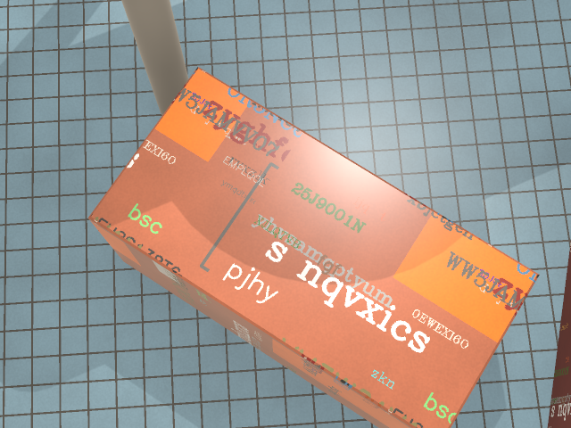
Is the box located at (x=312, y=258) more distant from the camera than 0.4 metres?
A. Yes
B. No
B
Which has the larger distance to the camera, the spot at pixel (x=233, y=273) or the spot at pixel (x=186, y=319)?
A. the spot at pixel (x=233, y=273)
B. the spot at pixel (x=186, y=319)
B
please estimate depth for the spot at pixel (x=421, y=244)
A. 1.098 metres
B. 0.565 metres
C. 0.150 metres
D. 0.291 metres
D
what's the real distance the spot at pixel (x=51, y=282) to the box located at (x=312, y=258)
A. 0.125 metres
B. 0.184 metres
A
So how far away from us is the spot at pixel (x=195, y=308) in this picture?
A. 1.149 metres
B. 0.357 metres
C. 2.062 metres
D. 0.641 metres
B
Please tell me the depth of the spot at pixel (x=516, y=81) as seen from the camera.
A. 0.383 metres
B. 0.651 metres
A
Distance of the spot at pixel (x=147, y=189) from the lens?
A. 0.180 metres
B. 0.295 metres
B
